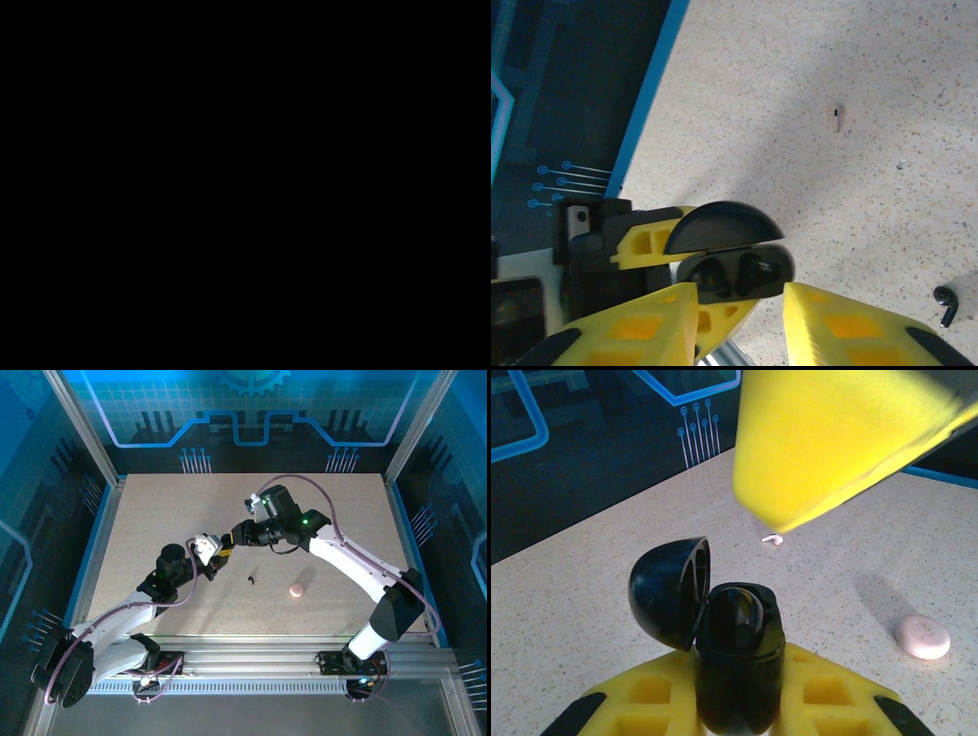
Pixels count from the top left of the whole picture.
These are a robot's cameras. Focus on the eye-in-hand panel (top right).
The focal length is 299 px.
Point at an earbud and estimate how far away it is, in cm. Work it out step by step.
Position in the image: (946, 303)
Edge pixels: (942, 286), (952, 322)
Span in the image = sqrt((952 - 942)**2 + (322 - 286)**2) = 37 px
Actual span ~ 2.9 cm
Depth = focal length * actual span / span in the image = 299 * 2.9 / 37 = 23.4 cm
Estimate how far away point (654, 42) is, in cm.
62.4
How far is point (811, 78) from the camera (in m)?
0.361
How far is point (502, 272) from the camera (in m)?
0.127
